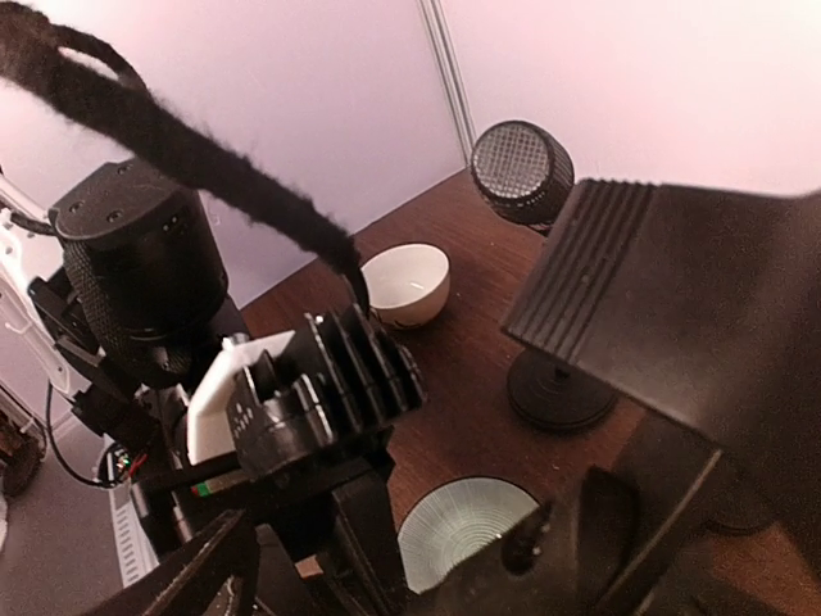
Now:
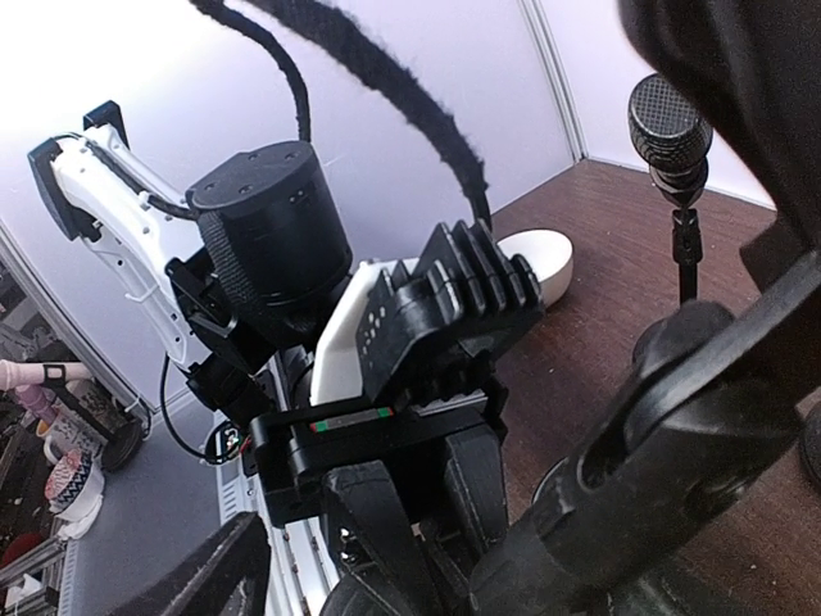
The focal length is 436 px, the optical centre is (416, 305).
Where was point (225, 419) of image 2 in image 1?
[113, 441]
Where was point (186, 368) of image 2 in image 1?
[71, 397]
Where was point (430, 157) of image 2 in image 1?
[314, 162]
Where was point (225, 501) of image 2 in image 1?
[119, 526]
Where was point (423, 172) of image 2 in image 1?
[307, 178]
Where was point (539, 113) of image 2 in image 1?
[430, 115]
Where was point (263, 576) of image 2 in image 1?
on the gripper
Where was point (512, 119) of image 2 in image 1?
[401, 122]
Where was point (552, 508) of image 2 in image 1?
on the gripper
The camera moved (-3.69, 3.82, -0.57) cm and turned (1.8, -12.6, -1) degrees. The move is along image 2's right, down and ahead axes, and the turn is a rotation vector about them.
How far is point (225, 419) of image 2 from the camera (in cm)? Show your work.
Match in image 1: (113, 441)
Lens distortion: too large to triangulate
Estimated depth ≈ 60.6 cm
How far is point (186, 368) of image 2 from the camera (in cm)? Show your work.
Match in image 1: (71, 397)
Lens distortion: too large to triangulate
Estimated depth ≈ 45.2 cm
